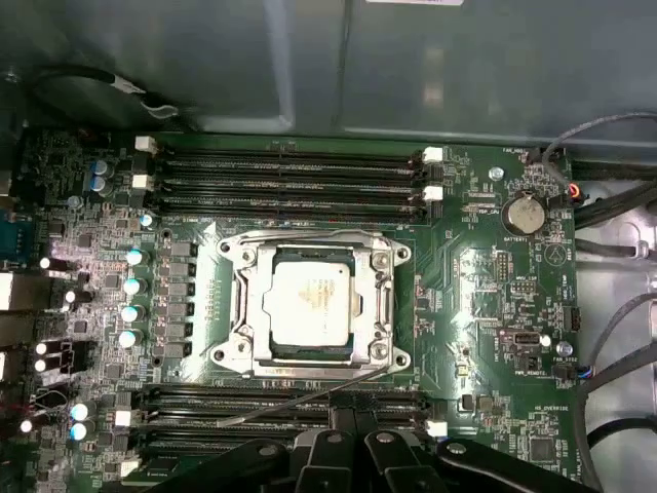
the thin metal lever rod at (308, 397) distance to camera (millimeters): 206
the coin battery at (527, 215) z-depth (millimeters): 217
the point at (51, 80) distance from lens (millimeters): 171
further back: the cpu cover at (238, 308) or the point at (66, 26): cpu cover at (238, 308)
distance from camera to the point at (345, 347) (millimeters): 207
